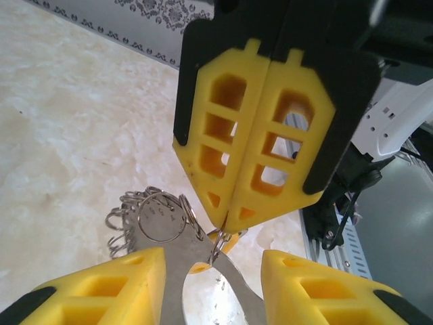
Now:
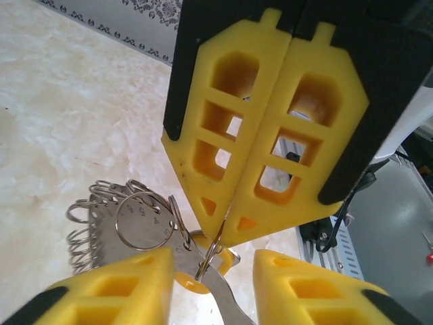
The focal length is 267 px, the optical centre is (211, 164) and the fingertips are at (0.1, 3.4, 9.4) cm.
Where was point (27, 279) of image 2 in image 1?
[39, 271]
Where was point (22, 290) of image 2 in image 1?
[35, 281]
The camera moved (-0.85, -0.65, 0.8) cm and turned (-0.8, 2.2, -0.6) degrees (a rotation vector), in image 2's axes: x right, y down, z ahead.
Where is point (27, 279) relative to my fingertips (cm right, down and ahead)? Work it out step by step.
Same point in image 1: (39, 271)
Lens distortion: small, but there's too little parallax to triangulate reliably
Estimated depth ≈ 23.6 cm
Right of the camera ≈ -16.6 cm
Down from the camera ≈ 10.3 cm
From the fingertips = (right, down, depth) - fingertips = (-16.6, 10.3, 23.6) - (0.1, 3.4, 9.4) = (-16.7, 6.9, 14.2) cm
Would the fingertips close on that exact spot? no
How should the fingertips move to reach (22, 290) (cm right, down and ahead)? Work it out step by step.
Same point in image 1: (35, 281)
Lens distortion: small
Corrected for the turn = (35, 281) rotated by (0.8, -2.2, 0.6) degrees = (20, 278)
Disparity in y = 278 - 290 = -12 px
Pixels from centre = 278 - 164 = 114 px
Depth = (focal length × move down - pixels from centre × move ahead) / disparity = (267 × (-0.65) - 114 × 0.8) / (-12) = (-173.55 - 91.2) / (-12) = -264.75 / (-12) = 22.1 cm
Right of the camera ≈ -15.9 cm
Down from the camera ≈ 10.6 cm
From the fingertips = (right, down, depth) - fingertips = (-15.9, 10.6, 22.1) - (0.1, 3.4, 9.4) = (-16.0, 7.2, 12.7) cm
Would the fingertips close on that exact spot? no
